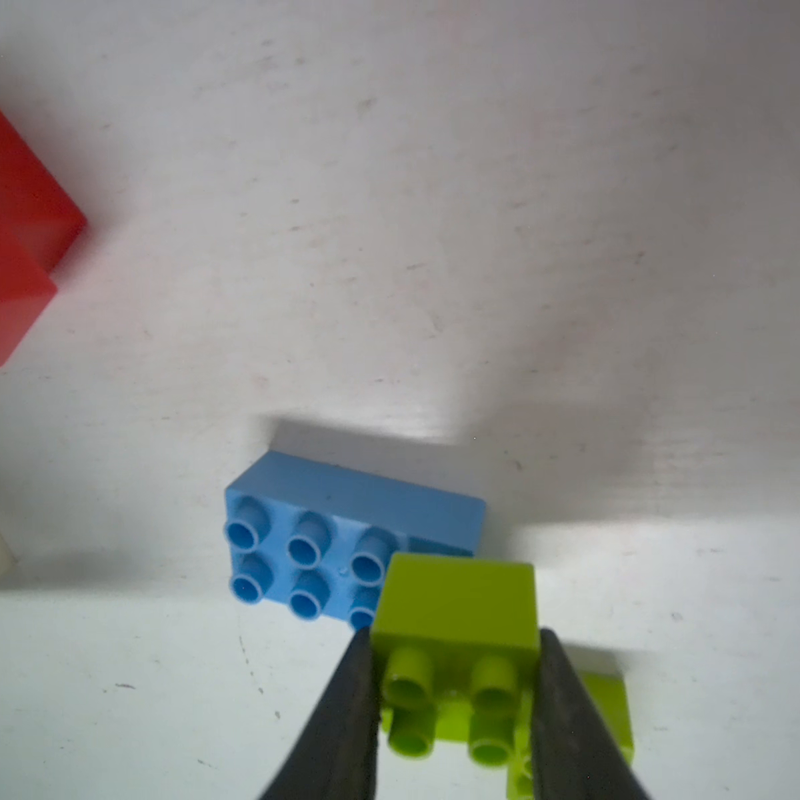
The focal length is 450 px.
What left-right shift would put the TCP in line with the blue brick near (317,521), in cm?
Approximately 3.1 cm to the left.
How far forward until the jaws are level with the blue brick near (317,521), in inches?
Something like 0.7 in.
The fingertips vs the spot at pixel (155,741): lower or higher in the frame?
In the frame, the fingertips appear higher than the spot at pixel (155,741).
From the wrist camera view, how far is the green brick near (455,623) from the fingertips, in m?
approx 0.019 m
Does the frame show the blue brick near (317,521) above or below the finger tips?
In the frame, the blue brick near (317,521) is above the finger tips.
